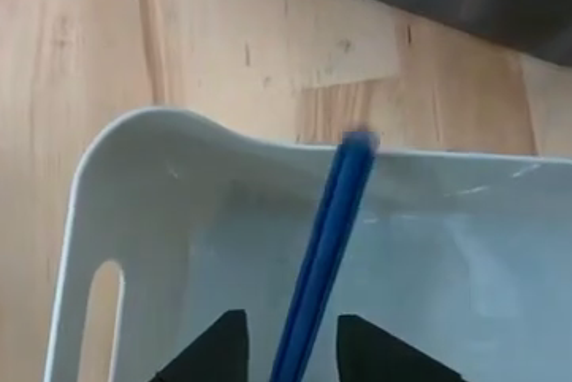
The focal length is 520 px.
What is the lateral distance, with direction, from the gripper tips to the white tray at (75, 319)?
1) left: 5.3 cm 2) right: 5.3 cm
1)
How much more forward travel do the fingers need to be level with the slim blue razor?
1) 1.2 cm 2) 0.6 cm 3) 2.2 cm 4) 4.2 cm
4)
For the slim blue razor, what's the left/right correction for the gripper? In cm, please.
right: 1.0 cm
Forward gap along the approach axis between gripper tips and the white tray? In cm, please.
1.8 cm
